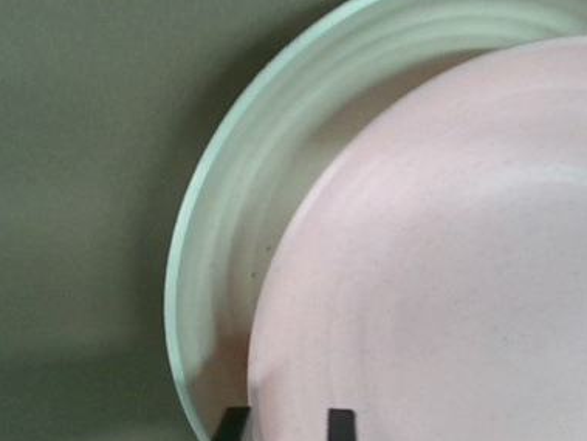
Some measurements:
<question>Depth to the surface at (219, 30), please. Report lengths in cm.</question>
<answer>17.6 centimetres.</answer>
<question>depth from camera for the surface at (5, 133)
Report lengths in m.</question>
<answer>0.173 metres.</answer>
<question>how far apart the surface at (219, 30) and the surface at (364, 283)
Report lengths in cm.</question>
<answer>8.5 centimetres.</answer>
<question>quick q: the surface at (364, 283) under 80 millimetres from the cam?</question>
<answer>No.</answer>
